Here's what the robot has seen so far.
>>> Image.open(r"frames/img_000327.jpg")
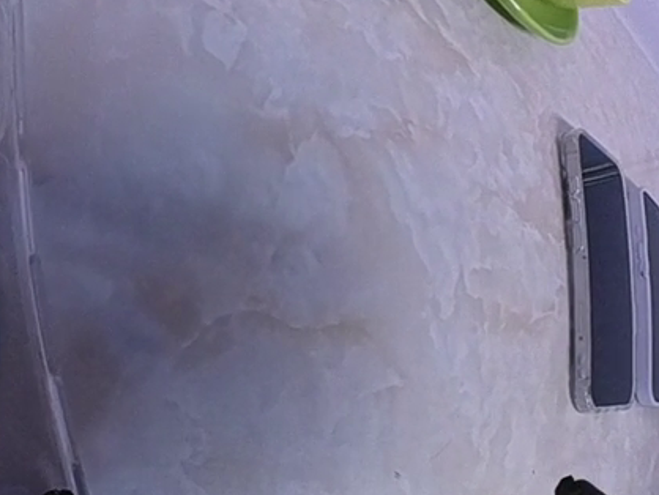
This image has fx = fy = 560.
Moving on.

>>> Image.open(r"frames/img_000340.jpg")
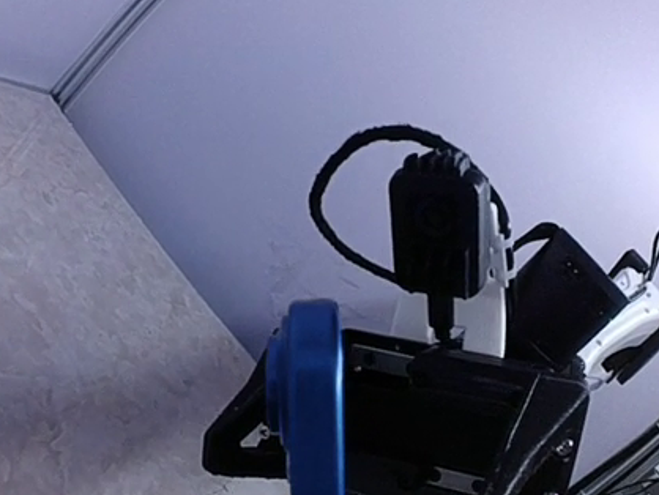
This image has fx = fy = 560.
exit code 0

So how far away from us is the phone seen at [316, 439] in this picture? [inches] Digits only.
2.8
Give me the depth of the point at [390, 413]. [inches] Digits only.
8.4
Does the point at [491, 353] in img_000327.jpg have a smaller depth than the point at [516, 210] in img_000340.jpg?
yes
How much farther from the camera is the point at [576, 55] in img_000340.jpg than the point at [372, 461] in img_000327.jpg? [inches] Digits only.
21.1
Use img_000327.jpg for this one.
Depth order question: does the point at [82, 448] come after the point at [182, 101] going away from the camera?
no
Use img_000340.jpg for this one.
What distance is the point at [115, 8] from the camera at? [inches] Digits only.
31.3
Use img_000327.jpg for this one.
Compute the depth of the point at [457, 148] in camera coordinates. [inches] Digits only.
8.4
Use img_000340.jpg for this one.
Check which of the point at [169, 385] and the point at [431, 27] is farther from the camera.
point at [431, 27]
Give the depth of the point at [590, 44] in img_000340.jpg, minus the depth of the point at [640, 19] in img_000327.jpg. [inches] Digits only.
7.1
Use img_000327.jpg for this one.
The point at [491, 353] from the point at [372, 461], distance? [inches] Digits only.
2.9
